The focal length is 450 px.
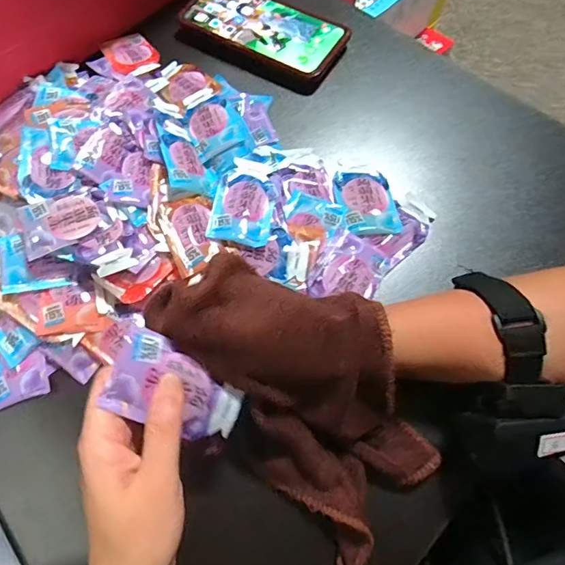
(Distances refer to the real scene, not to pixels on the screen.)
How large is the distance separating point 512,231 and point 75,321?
0.348m

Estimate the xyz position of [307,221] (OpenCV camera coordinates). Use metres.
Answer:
(0.019, -0.050, 0.365)

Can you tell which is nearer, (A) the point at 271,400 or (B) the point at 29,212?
(A) the point at 271,400

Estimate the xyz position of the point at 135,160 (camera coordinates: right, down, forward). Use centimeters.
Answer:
(-12.4, -10.3, 35.5)

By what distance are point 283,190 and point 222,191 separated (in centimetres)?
5.5

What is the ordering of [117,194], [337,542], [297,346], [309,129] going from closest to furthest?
[297,346] < [337,542] < [117,194] < [309,129]

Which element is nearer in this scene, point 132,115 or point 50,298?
point 50,298

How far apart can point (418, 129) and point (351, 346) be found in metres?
0.243

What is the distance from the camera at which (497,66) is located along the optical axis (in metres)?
1.698

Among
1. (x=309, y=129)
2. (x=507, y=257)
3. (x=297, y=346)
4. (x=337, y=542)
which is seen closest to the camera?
(x=297, y=346)

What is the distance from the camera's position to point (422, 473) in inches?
12.13

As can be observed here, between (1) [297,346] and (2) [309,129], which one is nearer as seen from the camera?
(1) [297,346]

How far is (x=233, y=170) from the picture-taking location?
0.370m

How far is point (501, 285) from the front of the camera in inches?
12.17

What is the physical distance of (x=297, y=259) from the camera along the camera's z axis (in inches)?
13.86

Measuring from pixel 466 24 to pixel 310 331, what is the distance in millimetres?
1912

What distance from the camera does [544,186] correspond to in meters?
0.401

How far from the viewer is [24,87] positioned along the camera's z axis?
39.1 cm

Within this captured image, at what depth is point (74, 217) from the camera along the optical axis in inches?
12.55

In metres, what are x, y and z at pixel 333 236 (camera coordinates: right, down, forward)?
(0.039, -0.038, 0.362)

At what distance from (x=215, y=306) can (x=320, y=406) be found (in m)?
0.086

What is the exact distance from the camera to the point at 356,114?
1.415 ft

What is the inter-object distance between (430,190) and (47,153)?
31.6cm
